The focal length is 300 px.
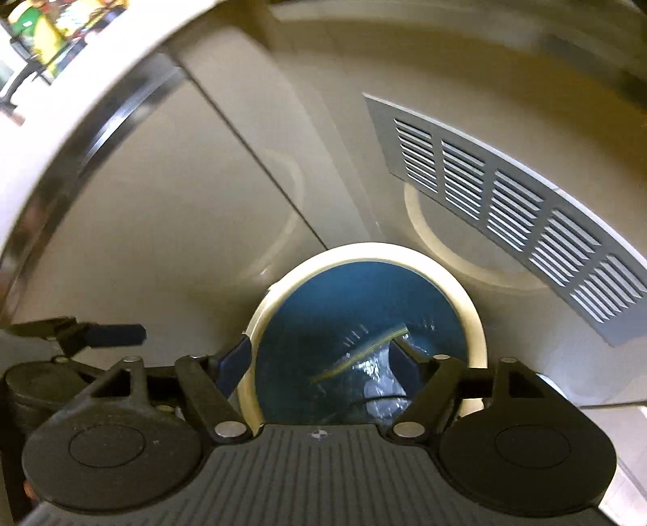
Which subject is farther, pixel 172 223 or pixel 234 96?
pixel 172 223

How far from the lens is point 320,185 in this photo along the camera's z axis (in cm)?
37.2

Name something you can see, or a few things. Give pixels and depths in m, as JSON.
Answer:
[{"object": "bag", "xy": [372, 364], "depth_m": 0.466}, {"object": "bin", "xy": [364, 249], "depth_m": 0.371}, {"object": "grey slotted vent panel", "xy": [506, 202], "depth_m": 0.159}]

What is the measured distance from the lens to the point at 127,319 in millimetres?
299

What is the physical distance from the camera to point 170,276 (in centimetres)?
31.1

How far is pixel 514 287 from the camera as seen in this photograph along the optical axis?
22.8 cm

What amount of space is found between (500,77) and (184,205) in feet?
0.913

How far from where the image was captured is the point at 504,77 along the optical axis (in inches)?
3.61

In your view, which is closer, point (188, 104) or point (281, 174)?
point (188, 104)

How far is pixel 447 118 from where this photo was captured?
5.74 inches

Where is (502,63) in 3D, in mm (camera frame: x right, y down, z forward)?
(74, -85, 86)

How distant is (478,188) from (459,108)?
2.36 inches

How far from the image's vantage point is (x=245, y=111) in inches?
9.88

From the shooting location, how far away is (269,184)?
32.5 cm

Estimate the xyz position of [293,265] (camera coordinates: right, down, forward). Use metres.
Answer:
(-0.040, -0.008, 0.431)

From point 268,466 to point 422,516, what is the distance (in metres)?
0.028

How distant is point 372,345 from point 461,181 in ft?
1.096

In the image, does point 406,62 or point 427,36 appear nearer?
point 427,36
